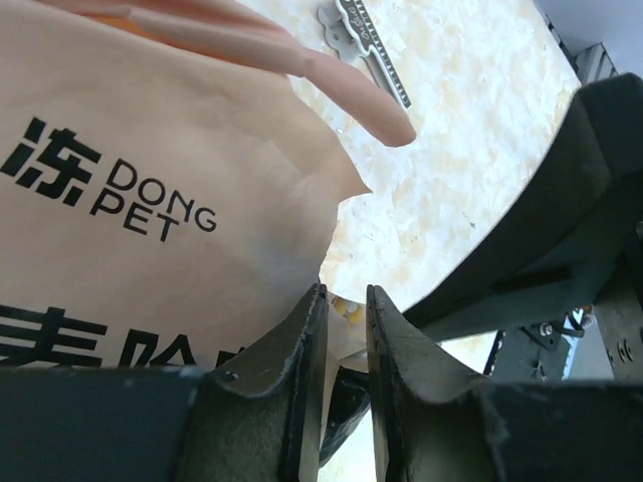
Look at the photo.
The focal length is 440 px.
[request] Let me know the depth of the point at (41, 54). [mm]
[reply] Depth: 102 millimetres.
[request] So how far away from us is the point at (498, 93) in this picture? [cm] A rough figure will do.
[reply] That's 43 centimetres.
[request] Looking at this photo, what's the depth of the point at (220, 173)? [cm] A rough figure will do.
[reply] 13 centimetres or so.
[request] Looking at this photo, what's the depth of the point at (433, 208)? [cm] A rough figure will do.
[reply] Around 37 centimetres.
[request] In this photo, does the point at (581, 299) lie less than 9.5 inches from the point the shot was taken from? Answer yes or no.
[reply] yes
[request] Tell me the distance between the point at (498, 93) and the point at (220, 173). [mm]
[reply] Close to 392 millimetres.
